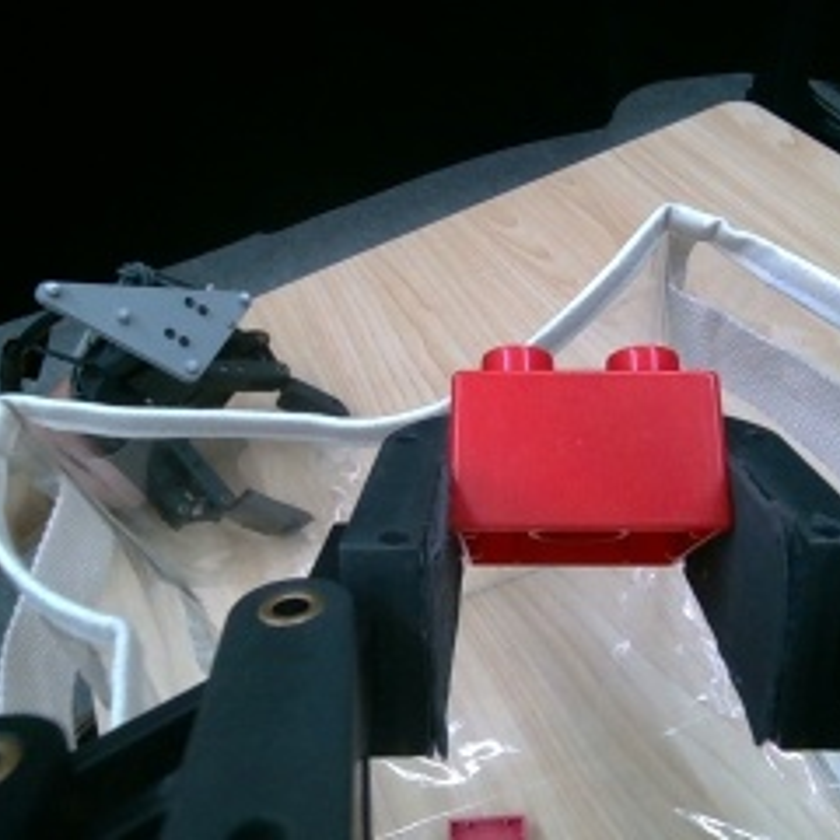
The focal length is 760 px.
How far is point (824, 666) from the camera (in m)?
0.08
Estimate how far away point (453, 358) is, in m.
0.49
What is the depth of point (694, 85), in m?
1.76
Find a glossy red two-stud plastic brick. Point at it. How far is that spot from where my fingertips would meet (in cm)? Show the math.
Where the fingertips would meet: at (569, 465), depth ≈ 11.2 cm
Glossy red two-stud plastic brick: at (582, 453), depth ≈ 9.2 cm
Forward = object depth - fingertip depth = 9.2 - 11.2 = -2.0 cm
Right of the fingertips ≈ 0.0 cm
Down from the fingertips ≈ -0.3 cm
Total distance = √(forward² + right² + down²) = √((-2.0)² + 0.0² + (-0.3)²) = 2.0 cm
